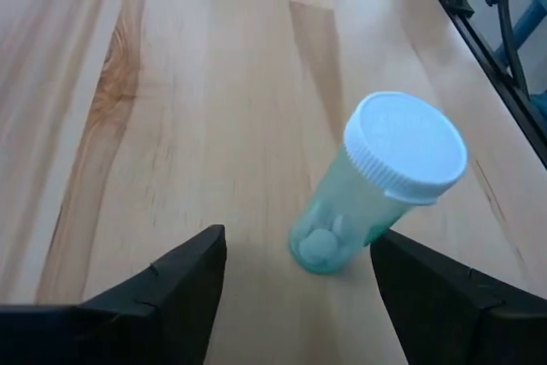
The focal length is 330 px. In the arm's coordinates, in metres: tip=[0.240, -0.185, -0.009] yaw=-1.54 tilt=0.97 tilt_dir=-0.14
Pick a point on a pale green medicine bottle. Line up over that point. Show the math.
Pale green medicine bottle: at (397, 166)
Where the gripper would land: (305, 242)
Offset right in the picture ≈ 0.005 m
Offset up in the picture ≈ -0.003 m
Picture right, in the arm's axes = (cos(yaw), sin(yaw)) = (cos(-1.54), sin(-1.54)) = (0.031, -1.000)
Picture up, in the arm's axes = (-sin(yaw), cos(yaw)) = (1.000, 0.031)
Move = offset right × picture right + offset up × picture up = 0.005 × (0.031, -1.000) + (-0.003) × (1.000, 0.031) = (-0.003, -0.005) m
Goal = tip + move = (0.240, -0.185) + (-0.003, -0.005) = (0.237, -0.190) m
Distance to move = √((-0.003)² + (-0.005)²) = 0.006 m
Lined up already (within 0.02 m)? 0.006 < 0.02, so yes
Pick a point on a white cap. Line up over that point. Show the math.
White cap: at (404, 143)
Where the gripper would land: (305, 242)
Offset right in the picture ≈ 0.008 m
Offset up in the picture ≈ 0.004 m
Picture right, in the arm's axes = (cos(yaw), sin(yaw)) = (cos(-1.54), sin(-1.54)) = (0.031, -1.000)
Picture up, in the arm's axes = (-sin(yaw), cos(yaw)) = (1.000, 0.031)
Move = offset right × picture right + offset up × picture up = 0.008 × (0.031, -1.000) + 0.004 × (1.000, 0.031) = (0.004, -0.008) m
Goal = tip + move = (0.240, -0.185) + (0.004, -0.008) = (0.244, -0.193) m
Distance to move = √(0.004² + (-0.008)²) = 0.009 m
Lined up already (within 0.02 m)? 0.009 < 0.02, so yes
